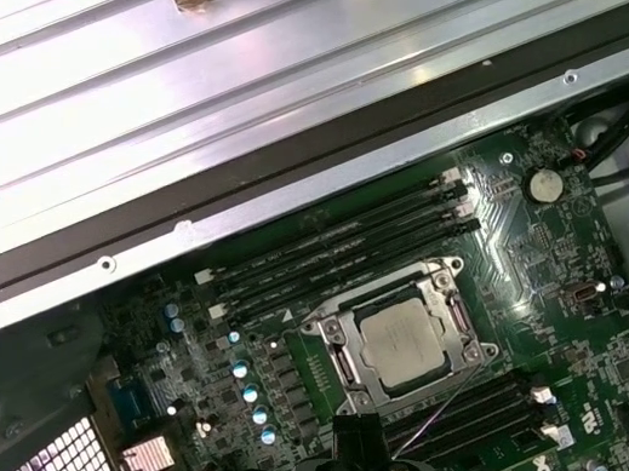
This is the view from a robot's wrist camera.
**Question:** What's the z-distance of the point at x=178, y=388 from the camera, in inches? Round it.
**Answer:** 11 inches

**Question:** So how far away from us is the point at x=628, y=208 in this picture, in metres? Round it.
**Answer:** 0.30 metres

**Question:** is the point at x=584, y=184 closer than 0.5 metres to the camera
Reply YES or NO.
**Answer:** YES

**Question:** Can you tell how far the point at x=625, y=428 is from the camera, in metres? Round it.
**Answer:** 0.28 metres

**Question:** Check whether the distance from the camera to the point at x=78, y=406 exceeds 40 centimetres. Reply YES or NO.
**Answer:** NO

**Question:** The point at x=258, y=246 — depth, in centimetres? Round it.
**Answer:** 28 centimetres

